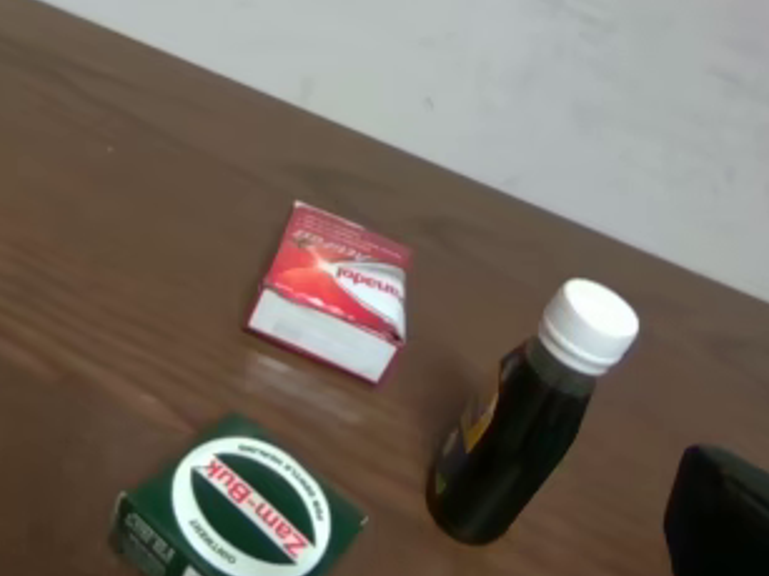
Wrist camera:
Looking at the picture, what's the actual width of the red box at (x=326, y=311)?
Around 6.5 centimeters
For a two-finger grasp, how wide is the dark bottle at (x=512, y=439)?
Around 3.2 centimeters
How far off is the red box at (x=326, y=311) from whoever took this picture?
Around 36.6 centimeters
